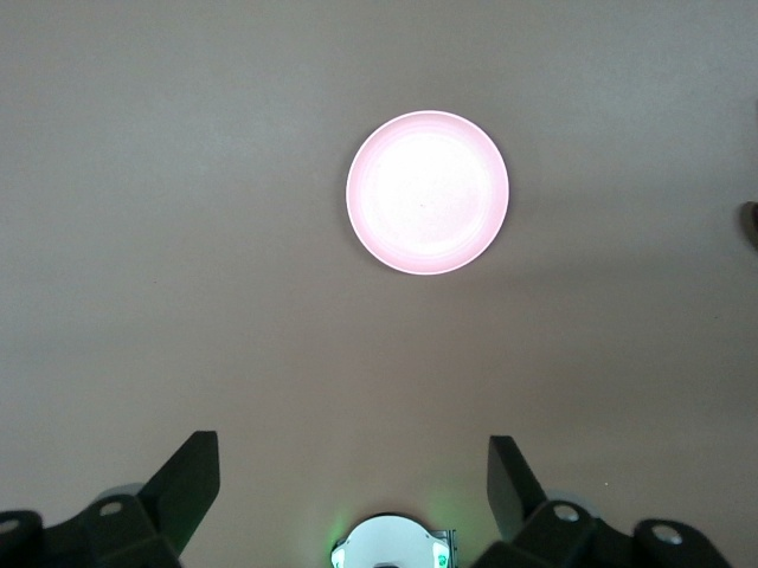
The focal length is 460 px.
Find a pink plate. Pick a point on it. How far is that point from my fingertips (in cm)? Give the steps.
Where the fingertips would meet: at (353, 462), depth ≈ 16.4 cm
Pink plate: at (428, 180), depth ≈ 57.6 cm
Ahead = object depth − fingertip depth = 57.6 − 16.4 = 41.2 cm
Right of the fingertips ≈ 6.7 cm
Down from the fingertips ≈ -19.9 cm
Straight-line distance = √(ahead² + right² + down²) = √(41.2² + 6.7² + (-19.9)²) = 46.2 cm
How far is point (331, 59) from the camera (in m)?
0.548
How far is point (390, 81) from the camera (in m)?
0.553
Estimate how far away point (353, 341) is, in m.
0.645
